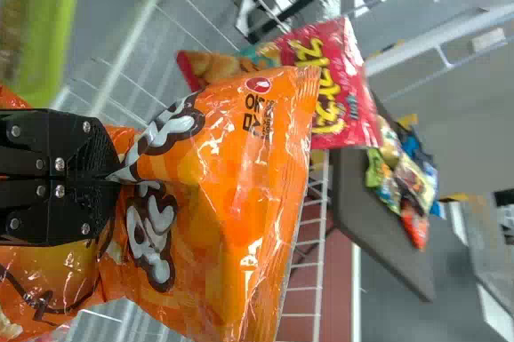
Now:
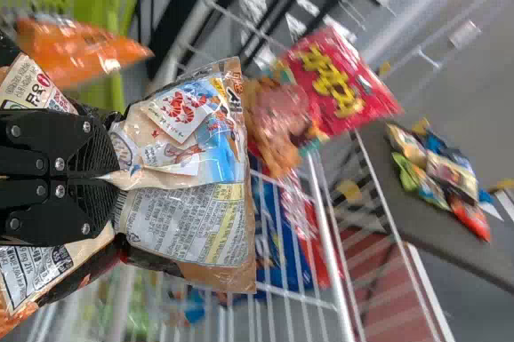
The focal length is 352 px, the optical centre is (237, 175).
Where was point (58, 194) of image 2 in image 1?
on the gripper
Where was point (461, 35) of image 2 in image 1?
[486, 42]
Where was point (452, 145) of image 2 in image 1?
[428, 151]
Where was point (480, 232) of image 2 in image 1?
[417, 240]
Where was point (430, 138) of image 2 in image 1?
[411, 137]
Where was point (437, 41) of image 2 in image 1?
[458, 39]
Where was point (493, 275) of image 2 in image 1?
[411, 282]
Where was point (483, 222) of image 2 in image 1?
[424, 233]
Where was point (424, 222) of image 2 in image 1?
[371, 221]
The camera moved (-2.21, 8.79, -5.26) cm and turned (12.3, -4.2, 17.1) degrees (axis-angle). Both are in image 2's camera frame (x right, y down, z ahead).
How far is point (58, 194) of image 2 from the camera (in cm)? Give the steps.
Match in image 1: it moves with the camera, so can't triangulate
Depth ≈ 12.1 cm
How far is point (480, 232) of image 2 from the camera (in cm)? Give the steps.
Match in image 1: (417, 240)
Lens distortion: small
With the camera's turn undone = (417, 240) rotated by (-12.3, 4.2, -17.1) degrees = (485, 259)
Shift in y = 259 - 232 = 27 px
Pixels from centre = 259 - 175 = 84 px
Depth = (focal length × move down - pixels from centre × move ahead) / shift = (352 × 8.79 - 84 × (-5.26)) / 27 = (3094.08 - (-441.84)) / 27 = 3535.92 / 27 = 131.0 cm
